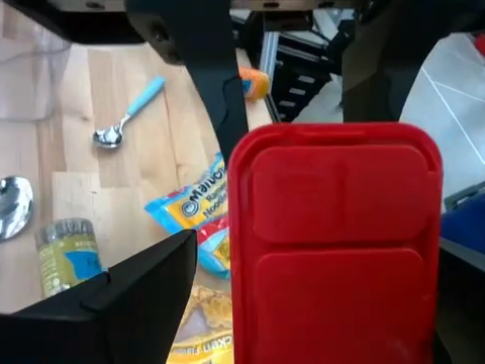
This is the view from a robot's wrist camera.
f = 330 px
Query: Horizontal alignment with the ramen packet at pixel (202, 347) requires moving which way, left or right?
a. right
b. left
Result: b.
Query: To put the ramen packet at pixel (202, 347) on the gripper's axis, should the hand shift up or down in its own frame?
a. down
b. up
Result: a.
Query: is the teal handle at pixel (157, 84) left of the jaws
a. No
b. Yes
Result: b.
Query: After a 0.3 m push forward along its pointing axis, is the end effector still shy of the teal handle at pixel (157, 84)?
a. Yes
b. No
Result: a.
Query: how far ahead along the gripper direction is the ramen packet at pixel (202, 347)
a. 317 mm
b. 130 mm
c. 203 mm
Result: b.
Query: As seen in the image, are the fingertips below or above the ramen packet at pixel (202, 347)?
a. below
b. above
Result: b.
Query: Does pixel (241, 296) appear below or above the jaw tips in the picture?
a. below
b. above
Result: a.
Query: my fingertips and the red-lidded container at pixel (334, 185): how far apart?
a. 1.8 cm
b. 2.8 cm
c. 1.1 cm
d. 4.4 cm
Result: d.
